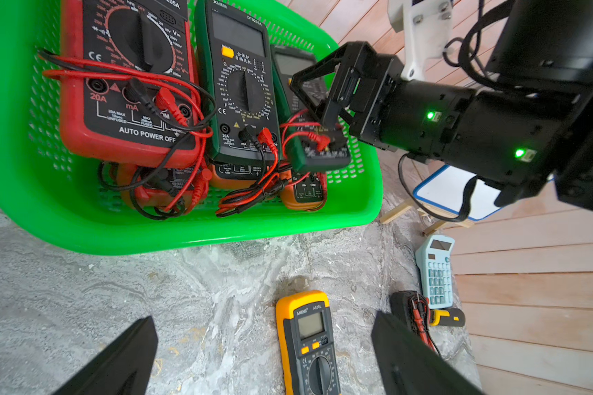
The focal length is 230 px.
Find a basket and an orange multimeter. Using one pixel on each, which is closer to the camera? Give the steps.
Basket: pixel (154, 239), depth ≈ 14.7 cm
Orange multimeter: pixel (310, 339), depth ≈ 27.0 cm
Compare the depths: 14.7 < 27.0
Closer to the camera: basket
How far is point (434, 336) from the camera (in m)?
0.47
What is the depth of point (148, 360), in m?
0.09
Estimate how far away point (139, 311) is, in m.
0.21
